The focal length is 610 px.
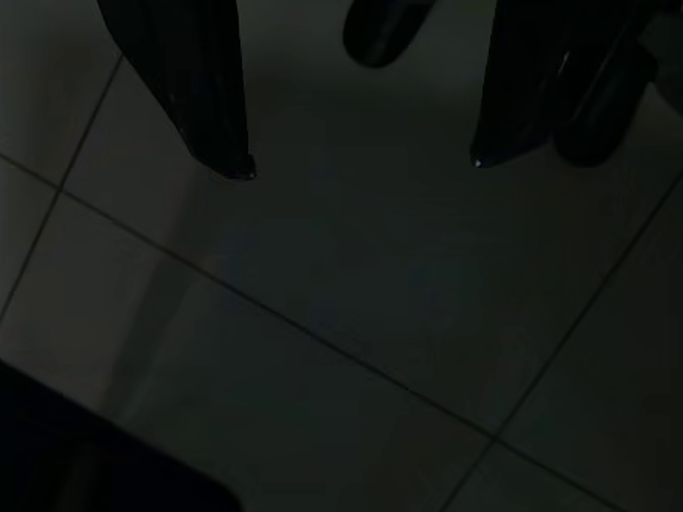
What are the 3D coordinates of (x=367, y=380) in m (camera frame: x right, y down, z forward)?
(0.029, 0.144, 0.715)

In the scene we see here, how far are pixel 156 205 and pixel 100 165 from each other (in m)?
0.080

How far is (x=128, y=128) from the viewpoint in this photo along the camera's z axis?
2.264ft

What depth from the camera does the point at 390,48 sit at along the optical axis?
1.427 ft

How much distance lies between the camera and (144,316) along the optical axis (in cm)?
71.5

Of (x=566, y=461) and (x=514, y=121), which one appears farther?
(x=566, y=461)

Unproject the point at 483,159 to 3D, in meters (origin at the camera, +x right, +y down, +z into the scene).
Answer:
(0.026, -0.018, 0.113)

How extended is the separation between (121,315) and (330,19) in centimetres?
41.1

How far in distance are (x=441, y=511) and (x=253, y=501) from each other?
22.9cm

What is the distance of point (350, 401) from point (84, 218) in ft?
1.237

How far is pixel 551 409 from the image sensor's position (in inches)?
28.50

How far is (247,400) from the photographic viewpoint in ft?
2.391

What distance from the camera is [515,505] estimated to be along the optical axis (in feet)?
2.429

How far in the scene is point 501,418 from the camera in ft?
2.342

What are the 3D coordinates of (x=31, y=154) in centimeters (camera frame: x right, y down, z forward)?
(-35.8, -11.7, 68.8)

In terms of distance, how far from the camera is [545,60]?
3.27 inches

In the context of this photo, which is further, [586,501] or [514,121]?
[586,501]

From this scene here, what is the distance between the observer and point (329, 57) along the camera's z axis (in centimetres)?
65.1

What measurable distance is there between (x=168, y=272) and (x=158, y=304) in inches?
1.64

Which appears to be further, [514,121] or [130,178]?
[130,178]

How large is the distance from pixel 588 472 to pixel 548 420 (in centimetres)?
8.1
